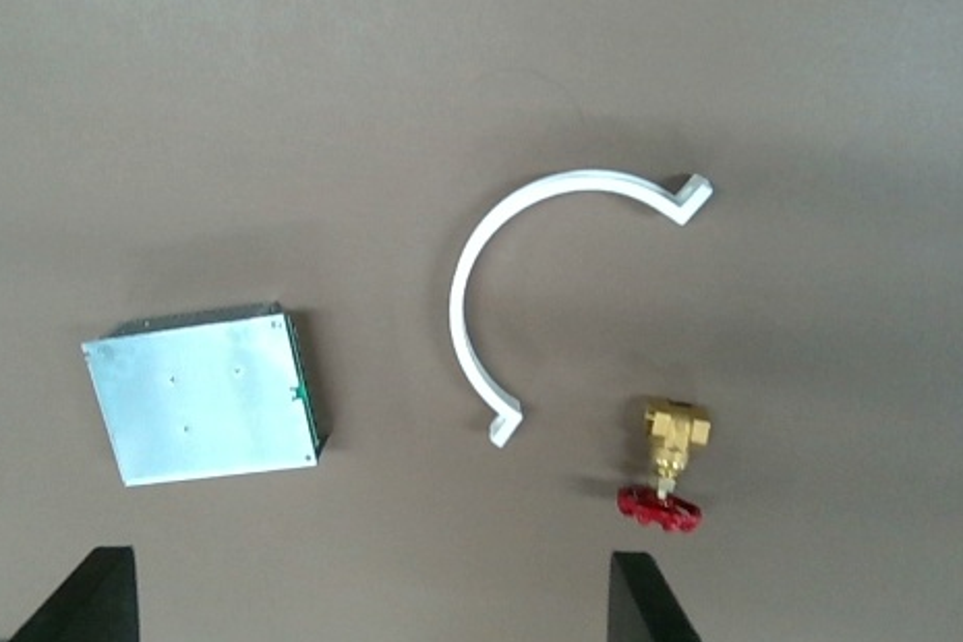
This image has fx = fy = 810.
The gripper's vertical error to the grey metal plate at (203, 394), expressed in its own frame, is 3.0 cm down.
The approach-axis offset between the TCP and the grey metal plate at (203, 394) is 32.3 cm.
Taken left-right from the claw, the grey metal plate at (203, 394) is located 12.4 cm to the left.
